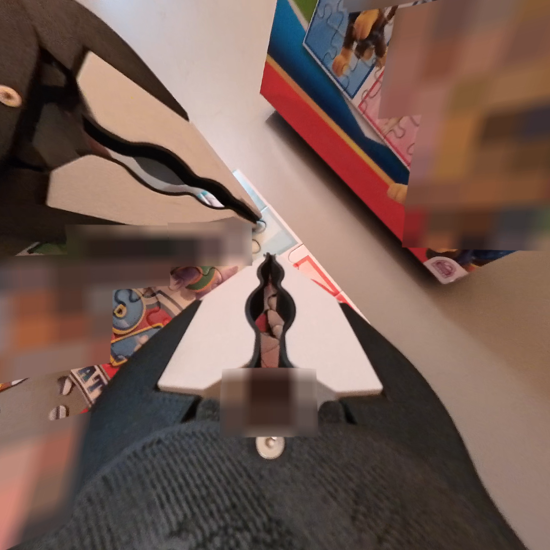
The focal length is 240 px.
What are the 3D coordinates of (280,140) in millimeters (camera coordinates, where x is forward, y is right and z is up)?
(182, 4, 102)

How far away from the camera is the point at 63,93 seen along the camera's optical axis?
9.3 centimetres

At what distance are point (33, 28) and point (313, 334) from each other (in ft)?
0.460

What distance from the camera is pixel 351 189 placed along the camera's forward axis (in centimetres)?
15.6

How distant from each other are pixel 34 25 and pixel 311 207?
0.473ft

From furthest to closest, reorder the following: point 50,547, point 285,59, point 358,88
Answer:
point 285,59 → point 358,88 → point 50,547

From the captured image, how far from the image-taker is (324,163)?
17.6 centimetres

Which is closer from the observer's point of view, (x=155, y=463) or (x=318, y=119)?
(x=155, y=463)

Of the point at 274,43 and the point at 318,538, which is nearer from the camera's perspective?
the point at 318,538

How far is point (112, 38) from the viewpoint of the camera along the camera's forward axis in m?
0.096

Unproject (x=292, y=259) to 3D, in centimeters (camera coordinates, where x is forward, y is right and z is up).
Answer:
(16.0, 1.1, 1.1)

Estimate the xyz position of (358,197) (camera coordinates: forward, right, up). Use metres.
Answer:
(0.169, 0.058, 0.055)

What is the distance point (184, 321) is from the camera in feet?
0.277

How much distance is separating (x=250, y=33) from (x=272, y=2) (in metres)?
0.042

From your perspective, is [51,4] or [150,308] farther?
[150,308]

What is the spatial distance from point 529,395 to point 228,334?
176 mm

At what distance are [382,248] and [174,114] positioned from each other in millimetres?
140

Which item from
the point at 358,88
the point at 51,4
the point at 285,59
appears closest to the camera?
the point at 51,4

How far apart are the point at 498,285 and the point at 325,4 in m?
0.183

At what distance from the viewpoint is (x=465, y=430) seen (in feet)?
0.438

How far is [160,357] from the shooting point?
0.071 m

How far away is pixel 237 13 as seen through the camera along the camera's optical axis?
0.214 meters

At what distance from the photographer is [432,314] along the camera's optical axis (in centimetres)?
14.9
